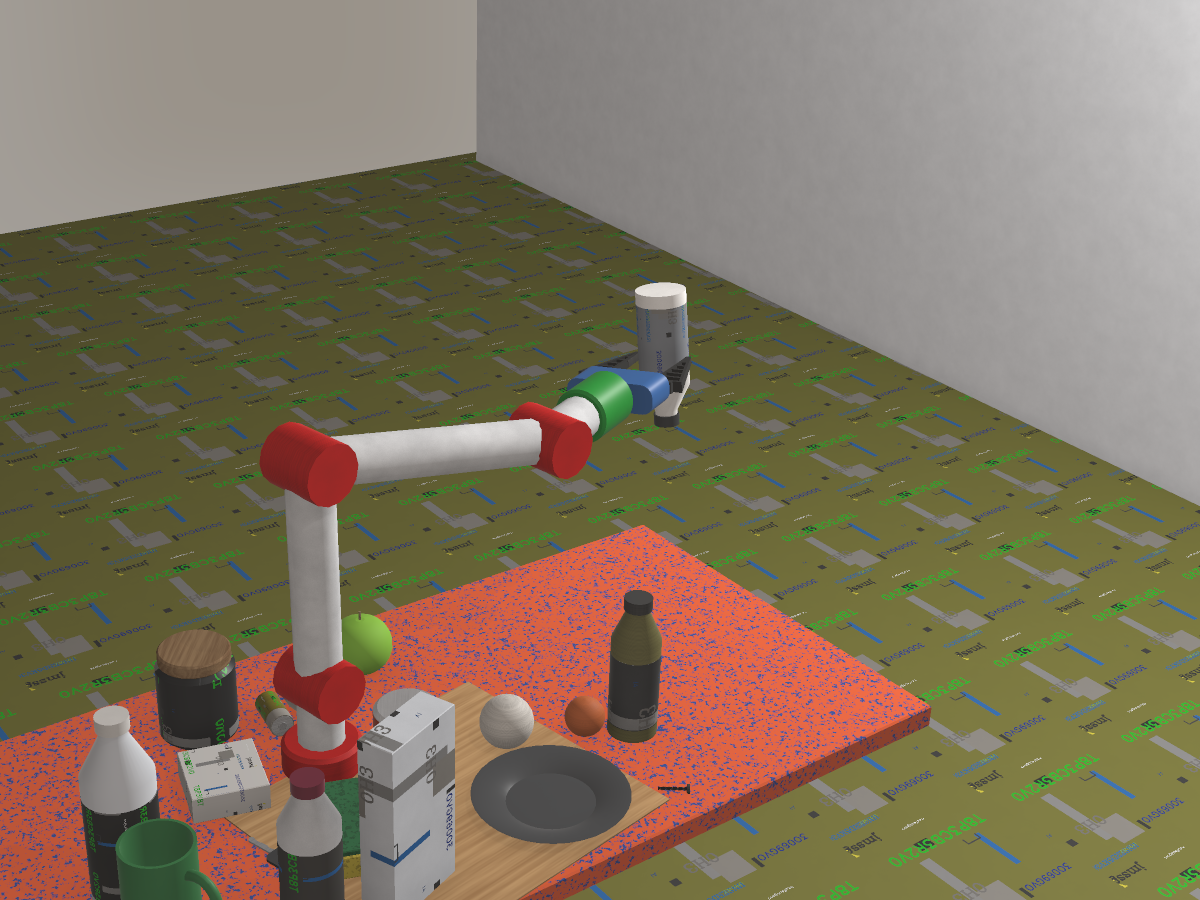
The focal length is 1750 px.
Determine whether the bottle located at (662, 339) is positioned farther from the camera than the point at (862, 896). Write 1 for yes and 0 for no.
0

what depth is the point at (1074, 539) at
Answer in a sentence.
That's 423 cm.

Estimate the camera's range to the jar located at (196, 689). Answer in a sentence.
It's roughly 176 cm from the lens.

